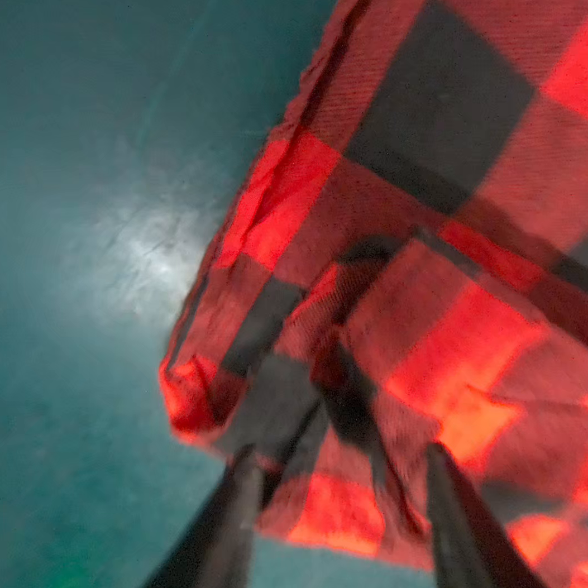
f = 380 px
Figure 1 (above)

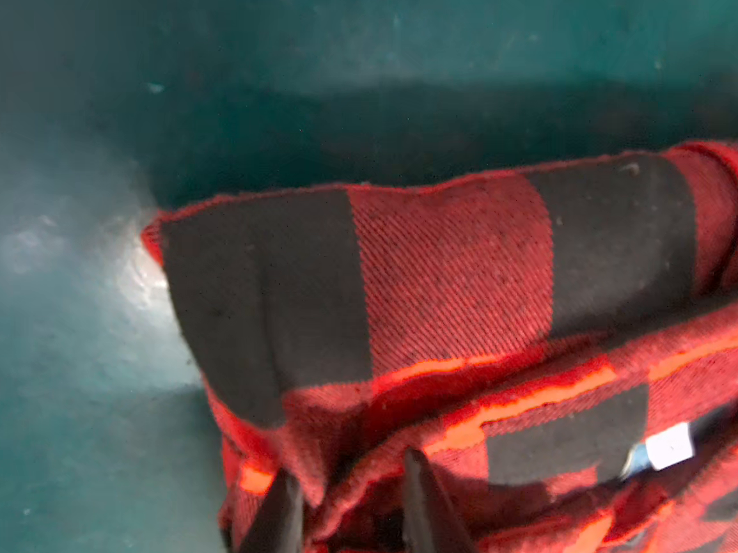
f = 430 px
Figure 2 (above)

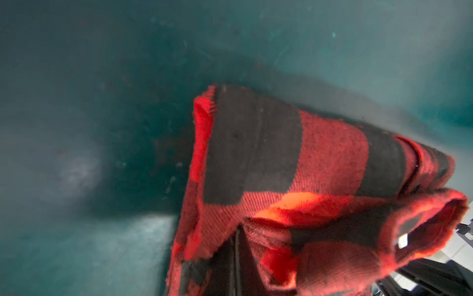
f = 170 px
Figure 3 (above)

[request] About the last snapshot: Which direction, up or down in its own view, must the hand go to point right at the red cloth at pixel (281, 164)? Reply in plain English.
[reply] In the wrist camera frame, the gripper points at the red cloth at pixel (281, 164) by going up.
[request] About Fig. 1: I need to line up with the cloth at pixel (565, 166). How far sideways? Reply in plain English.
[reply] The horizontal offset in the image from the tool tip to the cloth at pixel (565, 166) is 71mm to the right.
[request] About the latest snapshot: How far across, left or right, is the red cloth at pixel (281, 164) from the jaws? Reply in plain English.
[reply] The side-to-side move that centers the gripper on the red cloth at pixel (281, 164) is 22mm to the right.
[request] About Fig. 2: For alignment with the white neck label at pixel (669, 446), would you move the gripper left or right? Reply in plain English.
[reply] To reach the white neck label at pixel (669, 446), the hand has to go right.
